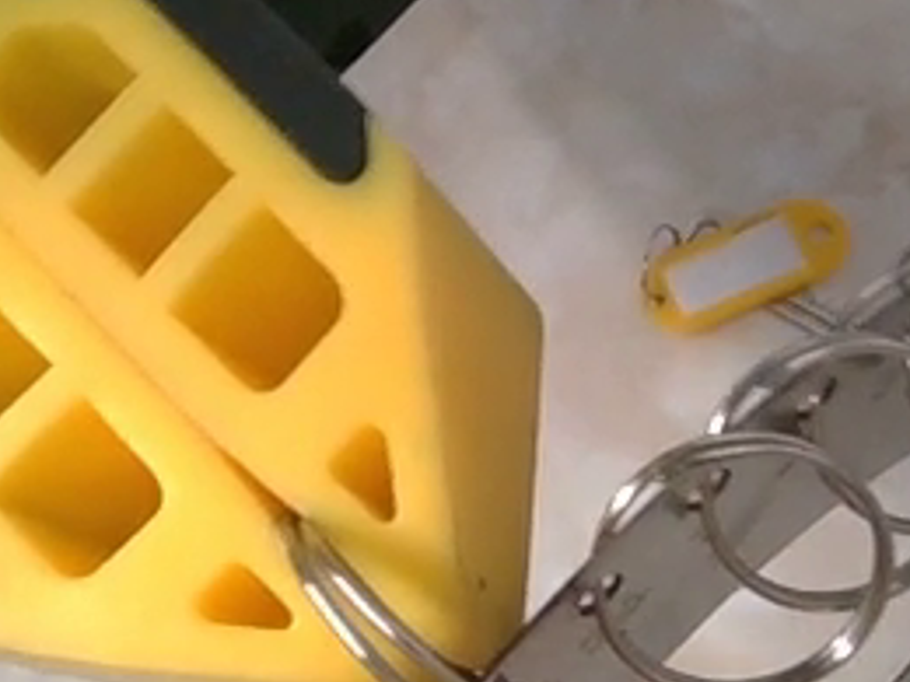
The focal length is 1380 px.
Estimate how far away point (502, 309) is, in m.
0.112
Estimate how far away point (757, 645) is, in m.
0.275
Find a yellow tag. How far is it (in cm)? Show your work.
Location: (768, 257)
Opposite edges: (648, 302), (842, 223)
Apparent span = √((842 - 648)² + (302 - 223)²) = 209 px
Actual span ≈ 4.7 cm
Depth = focal length × actual span / apparent span = 1380 × 4.7 / 209 = 31.0 cm
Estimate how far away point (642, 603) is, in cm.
12.0
